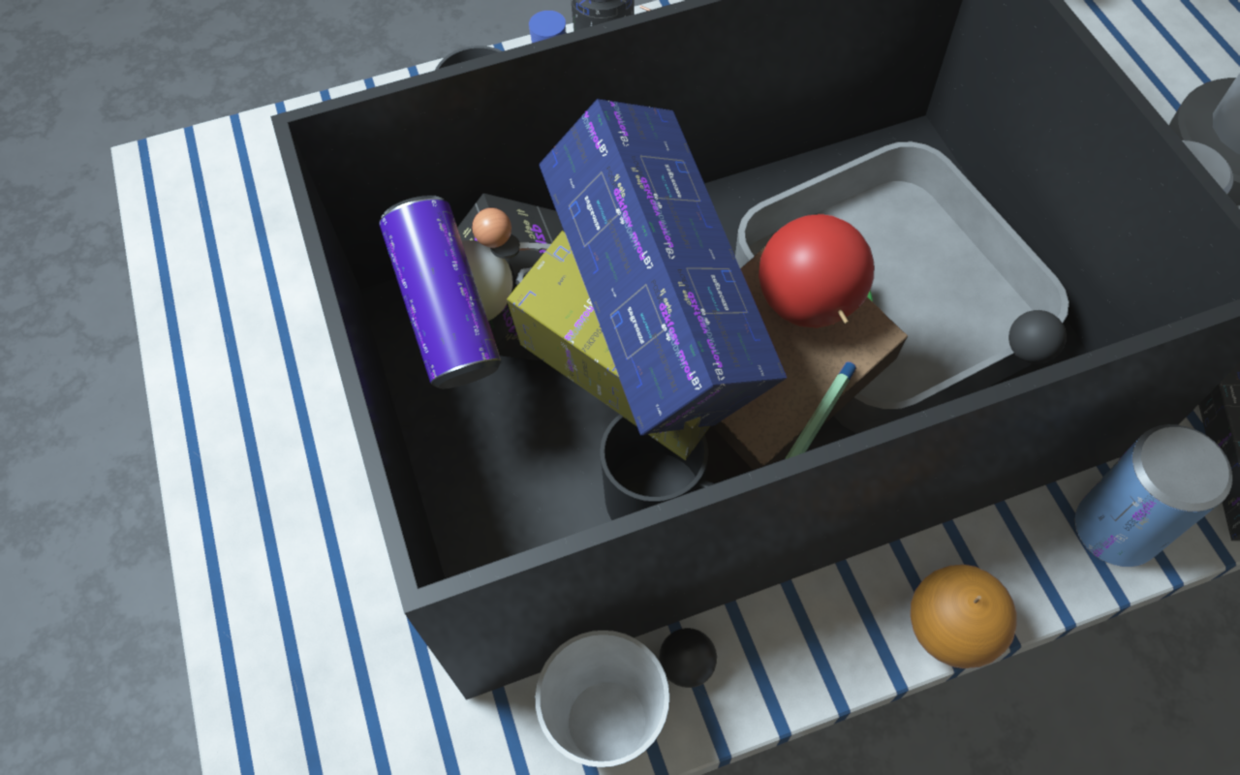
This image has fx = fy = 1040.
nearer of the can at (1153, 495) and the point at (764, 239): The can at (1153, 495)
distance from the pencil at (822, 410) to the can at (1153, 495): 0.23 m
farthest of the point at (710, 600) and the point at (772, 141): The point at (772, 141)
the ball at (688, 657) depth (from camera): 0.74 m
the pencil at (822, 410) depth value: 0.74 m
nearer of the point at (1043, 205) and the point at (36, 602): The point at (1043, 205)
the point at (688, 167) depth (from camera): 0.70 m
